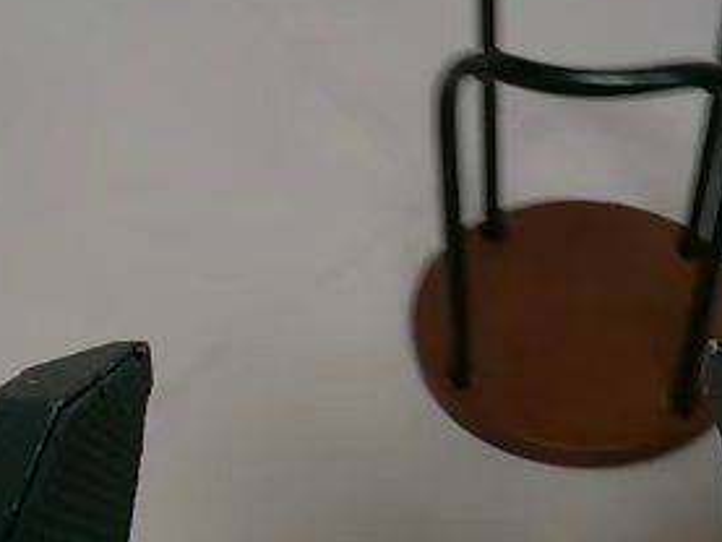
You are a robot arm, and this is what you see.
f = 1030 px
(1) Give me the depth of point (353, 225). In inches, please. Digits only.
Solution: 14.6
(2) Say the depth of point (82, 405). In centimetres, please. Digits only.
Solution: 7.9
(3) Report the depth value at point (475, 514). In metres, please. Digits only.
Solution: 0.281
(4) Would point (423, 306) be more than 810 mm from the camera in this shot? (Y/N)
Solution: N
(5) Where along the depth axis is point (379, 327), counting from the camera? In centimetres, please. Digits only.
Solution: 33.5
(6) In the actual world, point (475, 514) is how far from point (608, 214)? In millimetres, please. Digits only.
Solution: 119
